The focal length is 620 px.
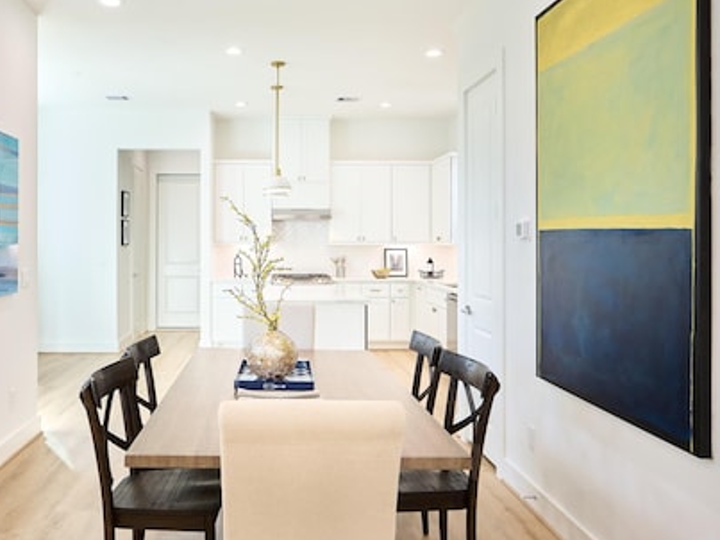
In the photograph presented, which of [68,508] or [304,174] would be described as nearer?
[68,508]

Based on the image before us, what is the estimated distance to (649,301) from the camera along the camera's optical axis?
2246 mm

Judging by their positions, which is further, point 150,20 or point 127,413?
point 150,20

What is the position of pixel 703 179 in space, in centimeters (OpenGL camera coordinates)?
(102, 27, -199)

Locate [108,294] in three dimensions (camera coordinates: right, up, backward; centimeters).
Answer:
(-302, -29, -713)

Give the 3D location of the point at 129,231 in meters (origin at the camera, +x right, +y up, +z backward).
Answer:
(-3.05, 0.51, -7.89)

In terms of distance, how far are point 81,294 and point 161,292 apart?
6.32 feet

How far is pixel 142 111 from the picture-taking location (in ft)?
23.4

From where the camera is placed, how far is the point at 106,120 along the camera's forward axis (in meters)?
7.09

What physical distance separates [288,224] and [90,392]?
6.16m

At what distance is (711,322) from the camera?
1991mm

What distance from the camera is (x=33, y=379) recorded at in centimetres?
404

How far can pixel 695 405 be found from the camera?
2.04 meters

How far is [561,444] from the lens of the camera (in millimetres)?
2959

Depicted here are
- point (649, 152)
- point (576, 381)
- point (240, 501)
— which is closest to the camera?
point (240, 501)

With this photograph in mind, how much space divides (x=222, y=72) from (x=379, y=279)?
3.35m

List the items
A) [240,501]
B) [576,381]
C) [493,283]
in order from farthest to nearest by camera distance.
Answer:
[493,283] → [576,381] → [240,501]

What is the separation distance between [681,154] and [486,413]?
1.04m

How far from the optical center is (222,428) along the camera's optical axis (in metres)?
1.39

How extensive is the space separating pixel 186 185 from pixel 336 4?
563 centimetres

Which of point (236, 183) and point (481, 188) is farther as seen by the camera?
point (236, 183)

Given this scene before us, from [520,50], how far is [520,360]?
5.31 ft

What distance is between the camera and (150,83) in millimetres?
5962
